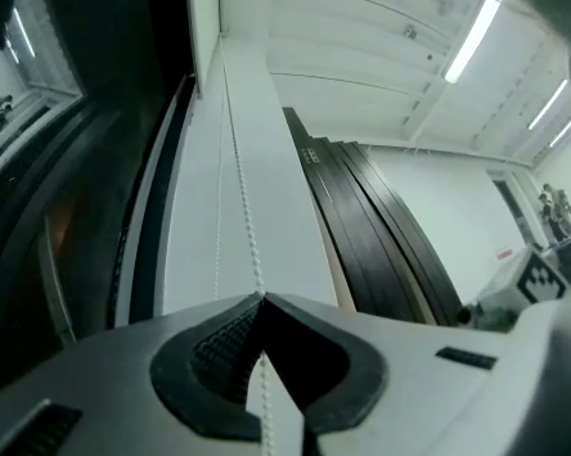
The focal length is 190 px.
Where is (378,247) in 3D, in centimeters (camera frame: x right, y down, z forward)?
(26.6, 5.9, 54.4)

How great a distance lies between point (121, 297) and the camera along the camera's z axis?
178 mm

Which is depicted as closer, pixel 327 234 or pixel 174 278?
pixel 174 278

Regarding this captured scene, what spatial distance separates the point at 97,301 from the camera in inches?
5.82

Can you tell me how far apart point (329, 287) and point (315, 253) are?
56 mm

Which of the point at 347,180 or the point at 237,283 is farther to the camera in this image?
the point at 347,180

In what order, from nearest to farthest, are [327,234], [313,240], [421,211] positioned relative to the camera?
[313,240] → [327,234] → [421,211]

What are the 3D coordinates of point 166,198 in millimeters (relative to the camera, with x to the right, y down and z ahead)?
(-192, -44, 275)

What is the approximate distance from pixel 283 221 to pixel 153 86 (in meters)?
0.369

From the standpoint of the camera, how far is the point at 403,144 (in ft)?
7.081

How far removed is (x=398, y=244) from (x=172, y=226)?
0.594 meters

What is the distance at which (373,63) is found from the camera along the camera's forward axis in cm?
131.2

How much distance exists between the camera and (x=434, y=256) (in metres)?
0.571

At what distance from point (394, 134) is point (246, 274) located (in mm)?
2667

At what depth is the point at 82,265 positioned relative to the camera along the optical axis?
0.446 feet

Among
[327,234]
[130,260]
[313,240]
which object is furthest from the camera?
[327,234]

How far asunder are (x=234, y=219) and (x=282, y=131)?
0.854ft

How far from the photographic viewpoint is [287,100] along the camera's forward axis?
1.559 meters

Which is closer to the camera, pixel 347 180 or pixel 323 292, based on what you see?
pixel 323 292

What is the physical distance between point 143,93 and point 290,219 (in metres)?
0.347

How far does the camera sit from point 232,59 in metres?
0.599

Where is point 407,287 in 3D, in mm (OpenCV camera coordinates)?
(339, 171, 509)

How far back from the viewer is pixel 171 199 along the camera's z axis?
29.5cm
